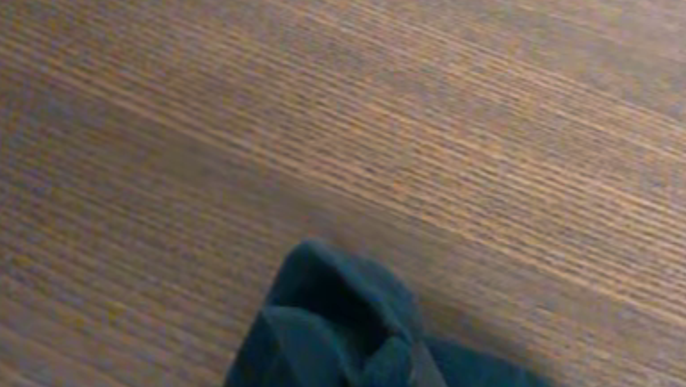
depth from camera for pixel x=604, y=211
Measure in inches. Its depth is about 6.4 in.
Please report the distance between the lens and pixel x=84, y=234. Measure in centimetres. Around 16.3 cm.
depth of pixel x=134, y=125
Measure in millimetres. Approximately 176 mm.
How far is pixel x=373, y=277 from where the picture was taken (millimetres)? It's roughly 155 mm from the lens.
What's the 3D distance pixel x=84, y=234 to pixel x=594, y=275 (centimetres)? Straight line: 13.9 cm.
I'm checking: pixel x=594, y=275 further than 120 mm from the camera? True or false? True
